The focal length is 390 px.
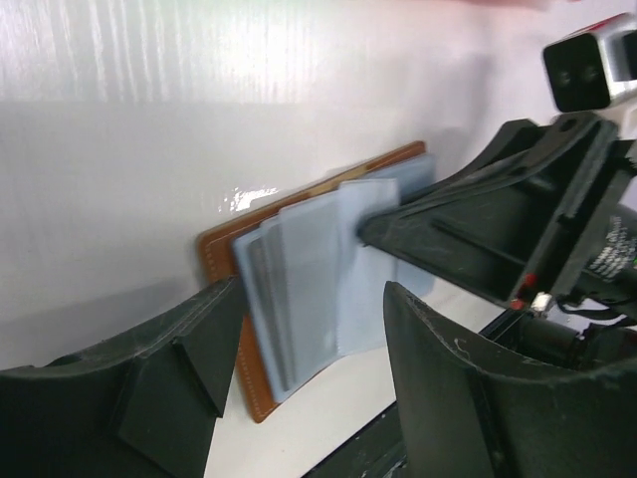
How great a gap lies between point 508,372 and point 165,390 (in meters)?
0.065

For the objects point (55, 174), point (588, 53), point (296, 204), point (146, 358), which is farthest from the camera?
point (588, 53)

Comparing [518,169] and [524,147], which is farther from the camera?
[524,147]

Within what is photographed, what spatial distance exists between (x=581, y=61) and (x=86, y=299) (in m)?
0.256

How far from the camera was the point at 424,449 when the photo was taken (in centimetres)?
8.3

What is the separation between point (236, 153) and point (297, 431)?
0.162 m

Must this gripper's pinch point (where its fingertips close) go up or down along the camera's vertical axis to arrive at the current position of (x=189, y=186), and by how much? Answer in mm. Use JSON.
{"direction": "up", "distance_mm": 37}

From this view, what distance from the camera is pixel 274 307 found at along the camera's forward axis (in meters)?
0.182

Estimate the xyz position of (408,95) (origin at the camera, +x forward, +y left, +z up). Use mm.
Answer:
(222, -49, 84)

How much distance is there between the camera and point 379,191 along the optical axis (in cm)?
20.7

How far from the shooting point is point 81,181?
0.119 metres

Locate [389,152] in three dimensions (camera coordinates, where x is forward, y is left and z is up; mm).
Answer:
(222, -38, 51)

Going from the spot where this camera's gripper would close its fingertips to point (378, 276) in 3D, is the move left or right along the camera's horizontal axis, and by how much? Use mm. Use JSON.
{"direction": "right", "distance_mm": 37}

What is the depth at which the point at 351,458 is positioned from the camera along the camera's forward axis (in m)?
0.278

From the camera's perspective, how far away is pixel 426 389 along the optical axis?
0.082 m

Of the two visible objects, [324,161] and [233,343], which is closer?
[233,343]

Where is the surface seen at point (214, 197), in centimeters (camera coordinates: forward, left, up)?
(15.2, 4.2, 1.8)

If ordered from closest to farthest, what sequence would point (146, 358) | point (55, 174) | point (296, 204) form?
point (146, 358) → point (55, 174) → point (296, 204)

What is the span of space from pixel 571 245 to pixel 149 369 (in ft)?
0.636

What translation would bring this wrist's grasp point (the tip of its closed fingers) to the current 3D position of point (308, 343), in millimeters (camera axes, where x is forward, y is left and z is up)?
(54, 3, -36)

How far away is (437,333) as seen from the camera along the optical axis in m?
0.090

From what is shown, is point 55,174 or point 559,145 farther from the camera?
point 559,145

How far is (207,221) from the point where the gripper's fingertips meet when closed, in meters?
0.047

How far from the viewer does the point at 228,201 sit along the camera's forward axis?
0.515 ft

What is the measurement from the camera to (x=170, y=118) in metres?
0.133

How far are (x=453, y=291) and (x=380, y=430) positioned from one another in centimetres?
12.8

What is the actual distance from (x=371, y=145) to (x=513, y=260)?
93 mm
